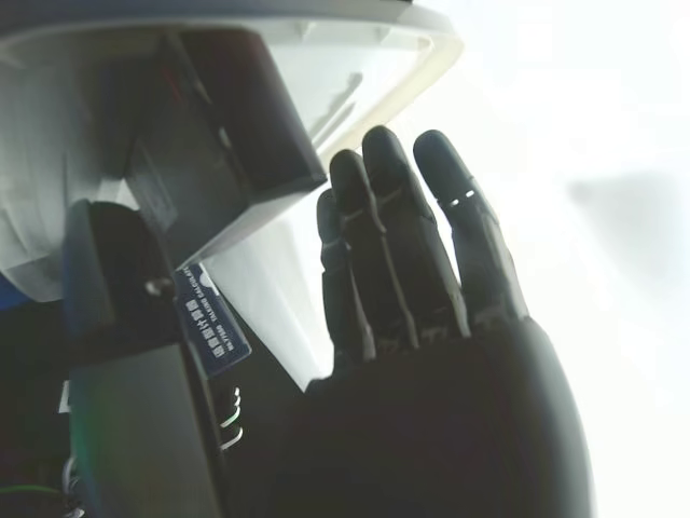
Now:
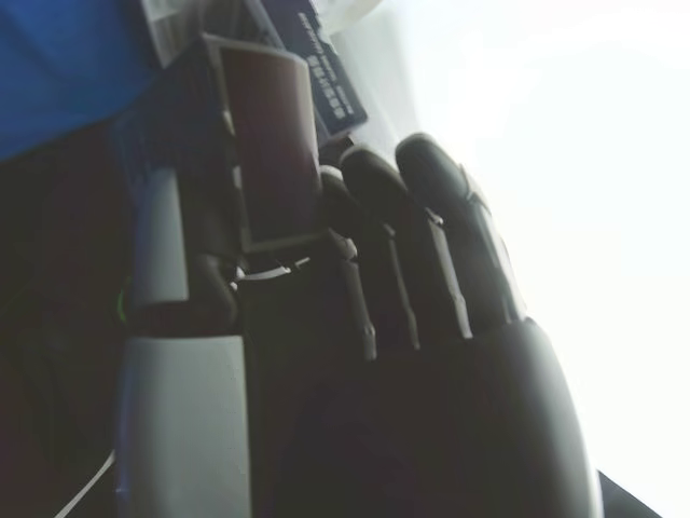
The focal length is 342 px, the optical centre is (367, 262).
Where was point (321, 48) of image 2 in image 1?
[202, 291]
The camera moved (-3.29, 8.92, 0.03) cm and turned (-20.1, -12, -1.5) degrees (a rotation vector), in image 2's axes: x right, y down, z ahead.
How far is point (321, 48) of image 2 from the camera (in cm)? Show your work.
Same point in image 1: (202, 291)
Lens distortion: small
With the camera's turn undone = (202, 291) rotated by (20.1, 12, 1.5) degrees = (281, 167)
Shift in y = 167 - 48 = 119 px
Pixels from centre = 167 - 262 = -95 px
Depth = (focal length * move down - pixels from centre * move ahead) / shift = (342 * 8.92 - (-95) * 0.03) / 119 = (3050.64 - (-2.85)) / 119 = 3053.49 / 119 = 25.7 cm
